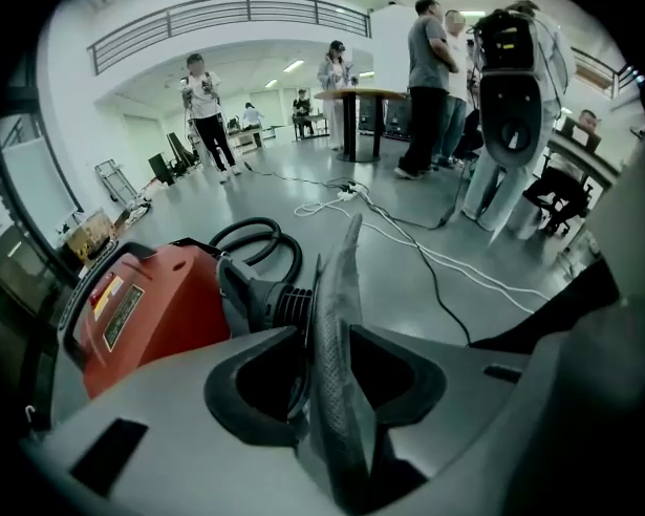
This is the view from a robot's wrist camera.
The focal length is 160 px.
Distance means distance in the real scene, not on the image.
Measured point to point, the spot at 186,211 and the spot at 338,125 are 7.6 feet apart.
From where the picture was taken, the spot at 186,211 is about 4.0 feet away.
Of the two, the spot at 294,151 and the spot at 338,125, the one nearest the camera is the spot at 338,125.
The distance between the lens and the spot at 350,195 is 3.3 feet.
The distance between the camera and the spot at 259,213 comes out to 3.3 feet.
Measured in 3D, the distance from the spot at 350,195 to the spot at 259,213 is 2.1 feet.
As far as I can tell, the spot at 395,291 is 1.8 feet from the camera.
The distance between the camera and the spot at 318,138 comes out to 10.5 feet.
